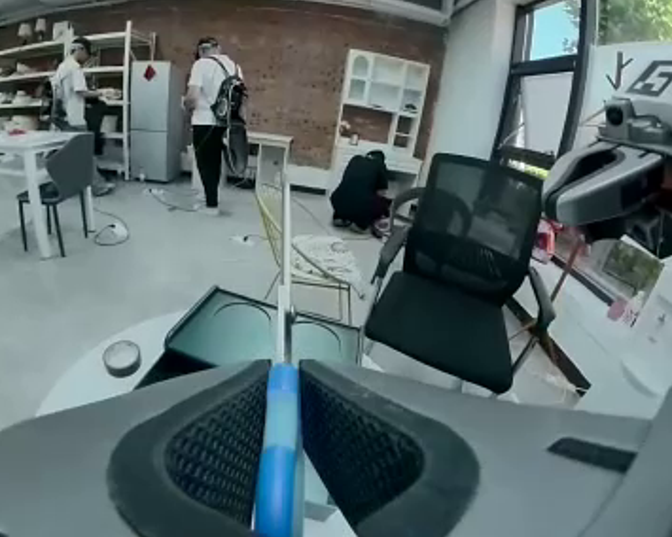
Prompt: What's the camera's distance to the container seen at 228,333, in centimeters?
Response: The container seen at 228,333 sits about 51.7 centimeters away.

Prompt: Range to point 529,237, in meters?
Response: Looks like 1.532 meters.

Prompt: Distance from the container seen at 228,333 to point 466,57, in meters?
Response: Approximately 5.676 meters.

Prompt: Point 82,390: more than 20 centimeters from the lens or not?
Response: yes

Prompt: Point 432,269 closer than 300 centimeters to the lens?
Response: yes

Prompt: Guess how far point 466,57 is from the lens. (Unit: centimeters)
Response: It's about 400.4 centimeters away.

